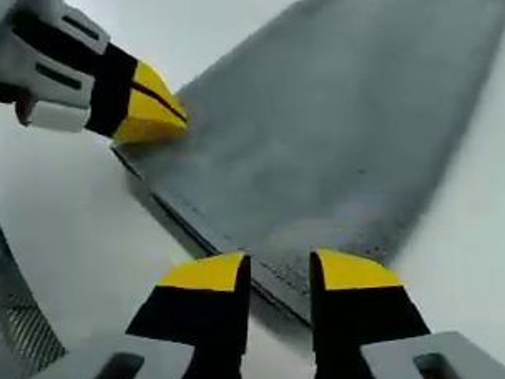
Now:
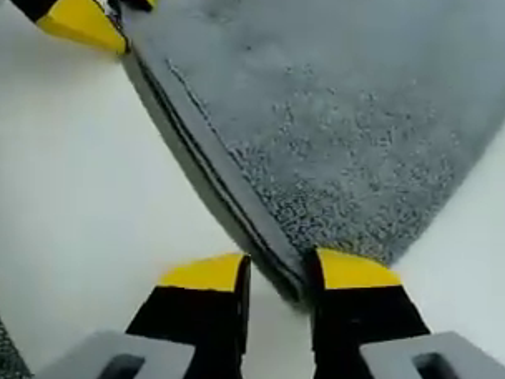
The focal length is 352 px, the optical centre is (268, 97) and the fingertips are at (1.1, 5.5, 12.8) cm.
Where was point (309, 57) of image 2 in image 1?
[282, 150]
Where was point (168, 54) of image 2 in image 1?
[170, 183]
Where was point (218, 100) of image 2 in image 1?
[214, 208]
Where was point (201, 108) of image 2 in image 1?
[207, 219]
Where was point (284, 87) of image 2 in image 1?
[265, 184]
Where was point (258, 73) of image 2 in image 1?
[242, 180]
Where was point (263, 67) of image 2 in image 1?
[245, 174]
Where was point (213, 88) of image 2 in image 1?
[209, 200]
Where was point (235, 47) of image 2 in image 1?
[220, 164]
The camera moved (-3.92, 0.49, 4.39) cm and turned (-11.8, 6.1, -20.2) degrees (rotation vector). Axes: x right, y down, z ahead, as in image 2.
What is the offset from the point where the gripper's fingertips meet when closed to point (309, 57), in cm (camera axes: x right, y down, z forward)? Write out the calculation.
Same point in image 1: (282, 150)
Lens distortion: small
Corrected for the turn = (282, 150) rotated by (11.8, -6.1, 20.2) degrees = (239, 74)
Parallax in x = 239 − 309 = -70 px
Pixels from centre = 239 − 268 = -29 px
Depth = (focal length × move right − pixels from centre × move ahead) / parallax = (352 × (-3.92) − (-29) × 4.39) / (-70) = (-1379.84 − (-127.31)) / (-70) = -1252.53 / (-70) = 17.9 cm
Right of the camera = (x − centre x) × depth / focal length = (309 − 268) × 17.9 / 352 = 2.1 cm
Down from the camera = (y − centre y) × depth / focal length = (57 − 97) × 17.9 / 352 = -2.0 cm
From the fingertips = (right, down, depth) − fingertips = (2.1, -2.0, 17.9) − (1.1, 5.5, 12.8) = (1.0, -7.5, 5.1) cm
Between the fingers? no
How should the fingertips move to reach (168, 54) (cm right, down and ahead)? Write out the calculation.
Same point in image 1: (170, 183)
Lens distortion: too large to triangulate
Estimated depth ≈ 16.0 cm
Right of the camera ≈ -4.7 cm
Down from the camera ≈ -2.0 cm
From the fingertips = (right, down, depth) − fingertips = (-4.7, -2.0, 16.0) − (1.1, 5.5, 12.8) = (-5.8, -7.5, 3.2) cm
Between the fingers? no
